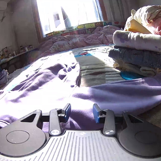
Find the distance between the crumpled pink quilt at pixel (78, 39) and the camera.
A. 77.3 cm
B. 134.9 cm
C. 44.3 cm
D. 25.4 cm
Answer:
B
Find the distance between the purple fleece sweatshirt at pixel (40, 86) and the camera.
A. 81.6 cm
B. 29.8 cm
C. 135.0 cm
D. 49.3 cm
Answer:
B
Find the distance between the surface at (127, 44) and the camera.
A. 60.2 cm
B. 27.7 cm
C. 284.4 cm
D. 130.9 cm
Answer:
B
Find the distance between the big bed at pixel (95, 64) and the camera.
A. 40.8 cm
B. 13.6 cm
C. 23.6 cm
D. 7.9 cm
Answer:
A
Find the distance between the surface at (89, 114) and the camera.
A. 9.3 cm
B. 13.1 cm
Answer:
B
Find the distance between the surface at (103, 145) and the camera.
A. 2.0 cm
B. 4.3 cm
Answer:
B
